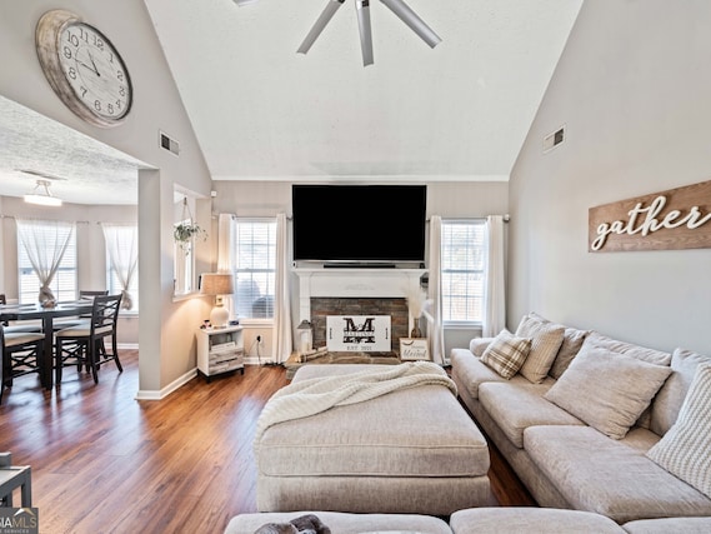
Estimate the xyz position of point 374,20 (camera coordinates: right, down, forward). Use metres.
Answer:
(0.18, -2.37, 3.14)

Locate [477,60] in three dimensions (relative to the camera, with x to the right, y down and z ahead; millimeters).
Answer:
(1290, -2170, 3413)

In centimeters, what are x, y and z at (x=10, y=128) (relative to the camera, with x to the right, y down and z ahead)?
(-250, -101, 239)

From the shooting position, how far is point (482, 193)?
15.1 ft

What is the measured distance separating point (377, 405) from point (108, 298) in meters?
3.80

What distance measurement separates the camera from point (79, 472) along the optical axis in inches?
89.6

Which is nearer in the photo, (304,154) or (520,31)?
(520,31)

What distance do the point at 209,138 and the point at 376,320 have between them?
127 inches

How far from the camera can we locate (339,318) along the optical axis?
455cm

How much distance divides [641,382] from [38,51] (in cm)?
427

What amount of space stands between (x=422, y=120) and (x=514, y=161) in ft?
4.66

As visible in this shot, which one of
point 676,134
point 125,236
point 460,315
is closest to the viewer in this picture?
point 676,134

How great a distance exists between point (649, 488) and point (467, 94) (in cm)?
371

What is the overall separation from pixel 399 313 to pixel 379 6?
3.44 metres

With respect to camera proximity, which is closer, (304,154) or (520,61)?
(520,61)

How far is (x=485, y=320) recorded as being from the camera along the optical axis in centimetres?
449

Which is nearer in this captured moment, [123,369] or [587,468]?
[587,468]

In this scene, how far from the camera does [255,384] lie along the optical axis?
3.91 m

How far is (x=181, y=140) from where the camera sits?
3833 mm

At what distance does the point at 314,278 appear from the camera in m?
4.54

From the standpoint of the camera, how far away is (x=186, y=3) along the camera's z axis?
3.07m

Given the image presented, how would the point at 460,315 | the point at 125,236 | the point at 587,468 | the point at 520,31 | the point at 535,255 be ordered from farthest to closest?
the point at 125,236, the point at 460,315, the point at 535,255, the point at 520,31, the point at 587,468

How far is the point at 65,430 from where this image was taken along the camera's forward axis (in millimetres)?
2814
